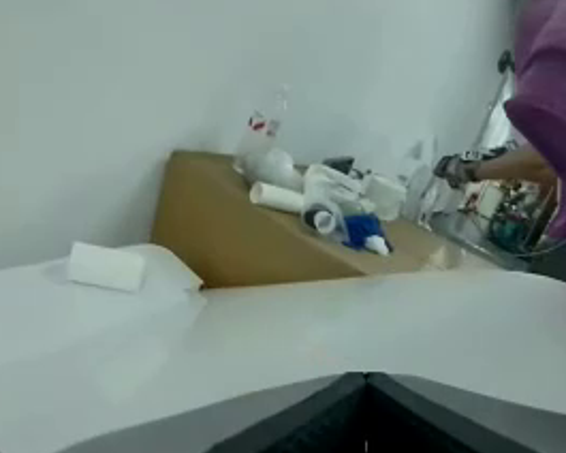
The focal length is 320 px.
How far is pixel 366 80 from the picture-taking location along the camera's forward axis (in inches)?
44.90

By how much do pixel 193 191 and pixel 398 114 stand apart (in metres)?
1.197

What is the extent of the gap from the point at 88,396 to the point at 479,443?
38.8 cm

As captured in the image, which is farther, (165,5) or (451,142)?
(451,142)

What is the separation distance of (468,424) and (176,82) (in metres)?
0.742

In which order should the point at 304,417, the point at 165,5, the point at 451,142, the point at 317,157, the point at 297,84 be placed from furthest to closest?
the point at 451,142 > the point at 317,157 > the point at 297,84 > the point at 165,5 > the point at 304,417

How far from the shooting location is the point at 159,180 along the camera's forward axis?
29.45 inches

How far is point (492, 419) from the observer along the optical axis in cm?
6.5

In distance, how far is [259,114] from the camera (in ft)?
2.379

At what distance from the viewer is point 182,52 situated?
63.0 centimetres

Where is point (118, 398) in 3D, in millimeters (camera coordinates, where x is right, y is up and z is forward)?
(-187, -185, 330)

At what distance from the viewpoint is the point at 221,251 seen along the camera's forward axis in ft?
2.050

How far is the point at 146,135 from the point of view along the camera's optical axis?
26.42 inches

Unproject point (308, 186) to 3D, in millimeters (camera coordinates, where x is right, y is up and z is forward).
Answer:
(48, 77, 627)

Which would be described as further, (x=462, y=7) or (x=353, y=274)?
(x=462, y=7)

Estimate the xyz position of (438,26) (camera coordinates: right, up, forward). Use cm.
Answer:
(74.1, 102.3, 133.4)

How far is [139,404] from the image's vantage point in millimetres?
332

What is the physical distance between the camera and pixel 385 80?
1241 mm

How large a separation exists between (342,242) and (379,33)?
92.2 cm

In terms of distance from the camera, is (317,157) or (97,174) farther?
(317,157)

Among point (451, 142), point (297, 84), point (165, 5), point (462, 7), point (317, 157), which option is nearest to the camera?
point (165, 5)

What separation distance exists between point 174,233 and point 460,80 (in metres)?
2.190

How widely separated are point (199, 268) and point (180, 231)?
9.6 cm
